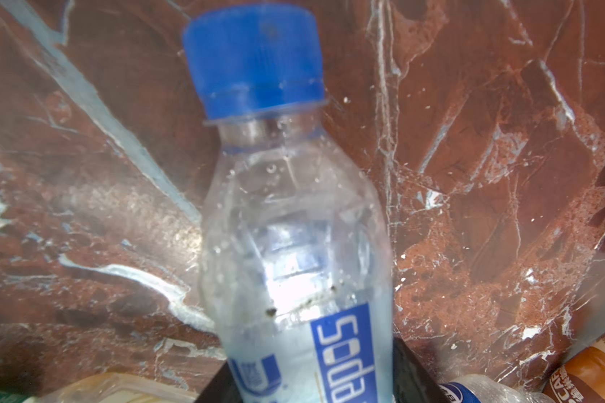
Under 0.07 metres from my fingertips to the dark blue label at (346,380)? yes
